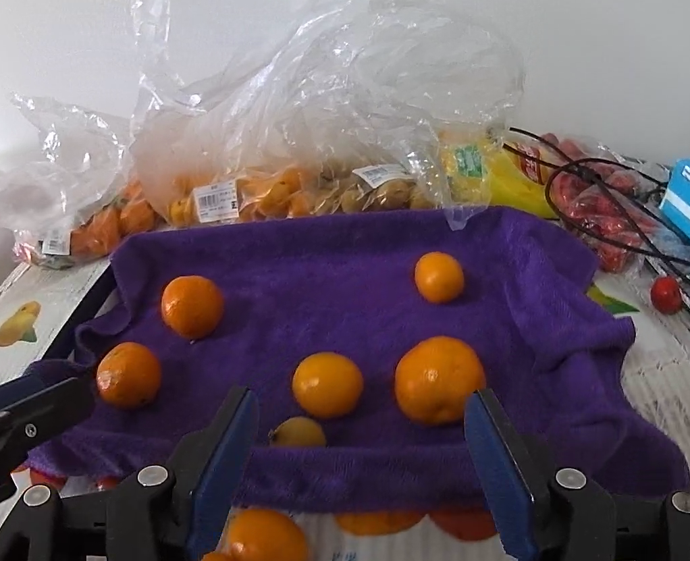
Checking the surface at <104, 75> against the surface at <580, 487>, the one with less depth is the surface at <580, 487>.
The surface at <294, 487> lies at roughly 0.162 m from the camera.
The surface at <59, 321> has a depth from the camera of 0.314 m.
